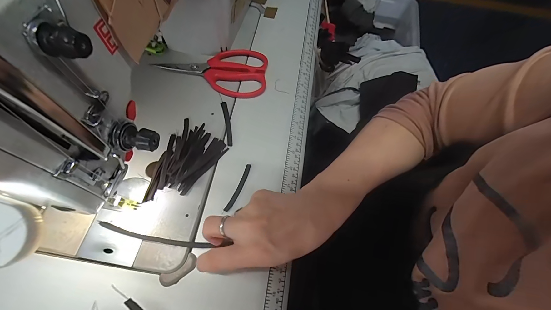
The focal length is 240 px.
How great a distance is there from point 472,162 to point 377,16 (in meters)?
1.297

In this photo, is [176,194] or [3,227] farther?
[176,194]

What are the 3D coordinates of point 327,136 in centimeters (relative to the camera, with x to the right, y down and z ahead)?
(24.4, -8.6, 110.3)

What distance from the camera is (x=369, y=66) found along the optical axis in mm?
717

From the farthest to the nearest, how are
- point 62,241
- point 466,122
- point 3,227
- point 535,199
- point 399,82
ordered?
point 399,82, point 62,241, point 466,122, point 535,199, point 3,227

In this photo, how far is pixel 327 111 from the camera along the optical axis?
2.377 ft

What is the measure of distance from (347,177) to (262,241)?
0.363 feet

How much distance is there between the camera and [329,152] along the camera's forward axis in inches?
45.20

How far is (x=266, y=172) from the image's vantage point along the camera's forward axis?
1.030 feet

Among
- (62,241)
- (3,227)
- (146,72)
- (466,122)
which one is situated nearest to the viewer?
(3,227)

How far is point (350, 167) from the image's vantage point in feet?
0.829

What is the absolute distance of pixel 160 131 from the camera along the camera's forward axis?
13.06 inches

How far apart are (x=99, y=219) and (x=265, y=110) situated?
9.98 inches

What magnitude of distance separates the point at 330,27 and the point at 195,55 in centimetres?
34.5

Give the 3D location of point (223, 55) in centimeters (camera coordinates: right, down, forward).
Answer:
(-8.7, -16.8, 39.6)

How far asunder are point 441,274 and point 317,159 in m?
0.981

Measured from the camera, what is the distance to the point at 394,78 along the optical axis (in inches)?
26.62

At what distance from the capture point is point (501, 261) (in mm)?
168

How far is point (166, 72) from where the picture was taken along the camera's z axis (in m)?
0.374

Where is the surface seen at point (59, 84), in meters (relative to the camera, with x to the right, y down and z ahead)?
(-0.124, -0.040, 0.135)

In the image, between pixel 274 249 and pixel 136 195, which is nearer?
pixel 274 249

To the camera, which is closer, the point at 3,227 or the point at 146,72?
the point at 3,227

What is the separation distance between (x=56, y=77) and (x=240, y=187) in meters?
0.206
